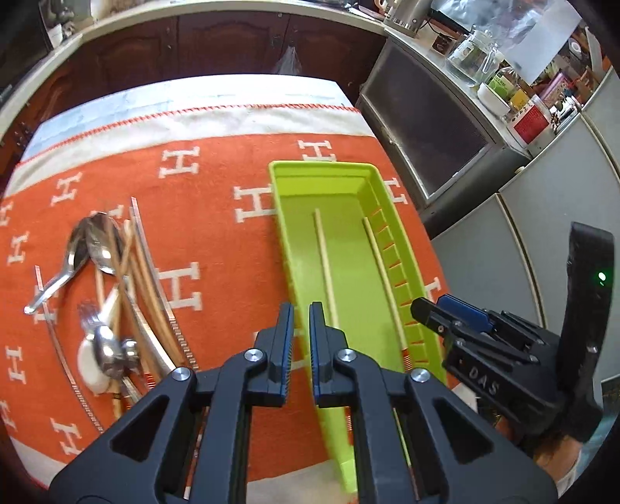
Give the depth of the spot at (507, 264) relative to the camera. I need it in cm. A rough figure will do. 42 cm
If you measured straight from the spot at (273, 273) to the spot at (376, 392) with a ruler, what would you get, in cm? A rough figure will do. 16 cm
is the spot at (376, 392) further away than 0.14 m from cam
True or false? false
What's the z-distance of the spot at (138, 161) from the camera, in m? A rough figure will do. 0.23 m
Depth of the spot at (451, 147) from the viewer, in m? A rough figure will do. 0.53 m
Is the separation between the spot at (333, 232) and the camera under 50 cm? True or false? true
